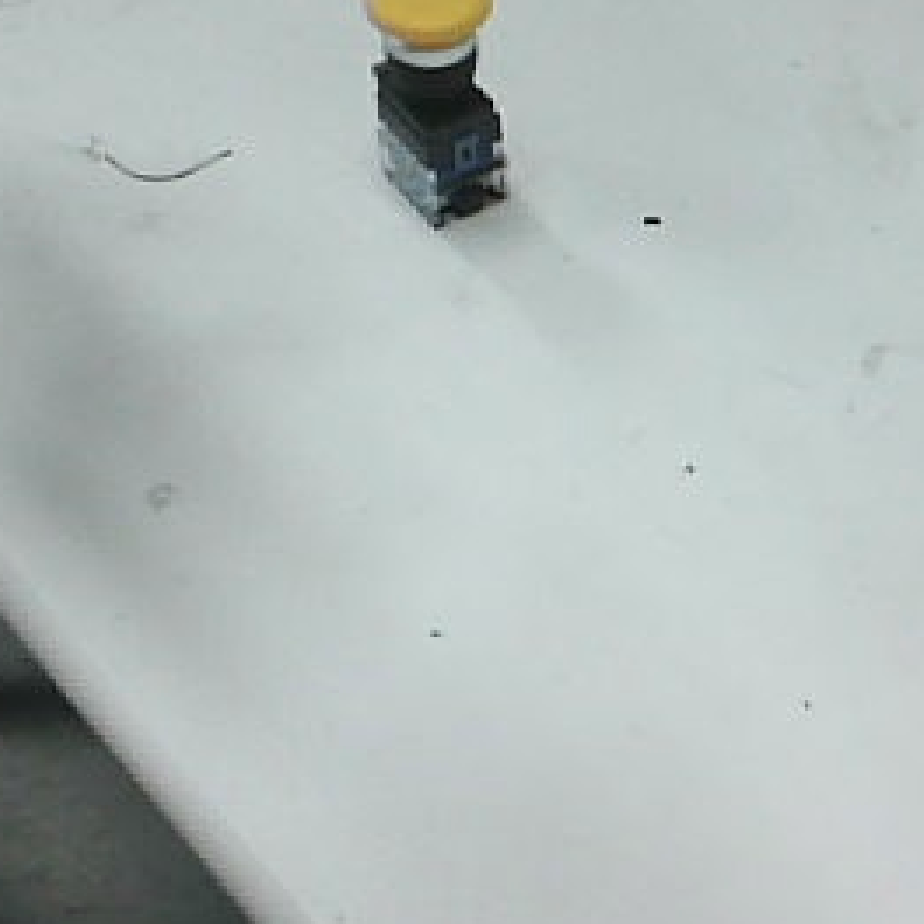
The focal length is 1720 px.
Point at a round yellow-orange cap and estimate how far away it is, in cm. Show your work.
Location: (425, 1)
Opposite edges: (369, 5), (491, 5)
Apparent size = 491 - 369 = 122 px
Real size: about 3.6 cm
Distance from the camera = focal length * real size / apparent size = 1720 * 3.6 / 122 = 50.8 cm
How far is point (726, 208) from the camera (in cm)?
58.9
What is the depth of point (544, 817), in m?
0.458
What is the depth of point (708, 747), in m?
0.474
